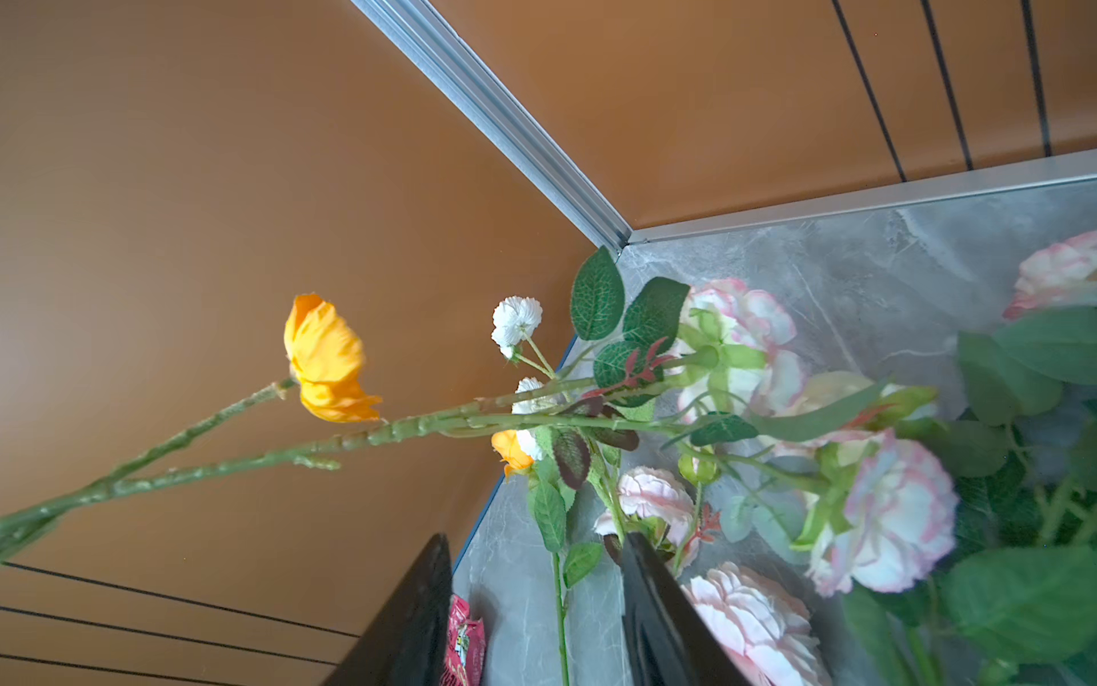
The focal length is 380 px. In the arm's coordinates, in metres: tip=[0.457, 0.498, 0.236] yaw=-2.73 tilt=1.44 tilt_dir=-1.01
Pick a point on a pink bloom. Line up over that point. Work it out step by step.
Pink bloom: pixel (756, 620)
Going straight down, the gripper lands: below the image
Error right in the image: about -0.017 m
Error up in the image: about 0.025 m
Image right, in the arm's axes = (cos(yaw), sin(yaw)) = (cos(-2.73), sin(-2.73)) = (-0.916, -0.400)
Image up, in the arm's axes = (-sin(yaw), cos(yaw)) = (0.400, -0.916)
Move = error right * image right + error up * image up = -0.017 * (-0.916, -0.400) + 0.025 * (0.400, -0.916) = (0.026, -0.016) m
Goal = tip + move = (0.457, 0.498) + (0.026, -0.016) = (0.483, 0.482) m
Length of the move = sqrt(0.026^2 + (-0.016)^2) = 0.031 m
Lined up already (within 0.02 m)? 0.031 >= 0.02, so no
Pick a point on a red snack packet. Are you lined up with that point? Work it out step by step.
Red snack packet: pixel (466, 644)
Going straight down, the gripper lands: below the image
Error right in the image: about -0.290 m
Error up in the image: about 0.071 m
Image right, in the arm's axes = (cos(yaw), sin(yaw)) = (cos(-2.73), sin(-2.73)) = (-0.916, -0.400)
Image up, in the arm's axes = (-sin(yaw), cos(yaw)) = (0.400, -0.916)
Move = error right * image right + error up * image up = -0.290 * (-0.916, -0.400) + 0.071 * (0.400, -0.916) = (0.294, 0.051) m
Goal = tip + move = (0.457, 0.498) + (0.294, 0.051) = (0.751, 0.549) m
Length of the move = sqrt(0.294^2 + 0.051^2) = 0.298 m
Lined up (within 0.02 m)? 0.298 >= 0.02, so no
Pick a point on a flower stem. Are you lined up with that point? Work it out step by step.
Flower stem: pixel (554, 553)
Going straight down, the gripper lands: below the image
Error right in the image: about -0.182 m
Error up in the image: about 0.116 m
Image right, in the arm's axes = (cos(yaw), sin(yaw)) = (cos(-2.73), sin(-2.73)) = (-0.916, -0.400)
Image up, in the arm's axes = (-sin(yaw), cos(yaw)) = (0.400, -0.916)
Move = error right * image right + error up * image up = -0.182 * (-0.916, -0.400) + 0.116 * (0.400, -0.916) = (0.213, -0.033) m
Goal = tip + move = (0.457, 0.498) + (0.213, -0.033) = (0.670, 0.465) m
Length of the move = sqrt(0.213^2 + (-0.033)^2) = 0.216 m
Lined up (within 0.02 m)? 0.216 >= 0.02, so no
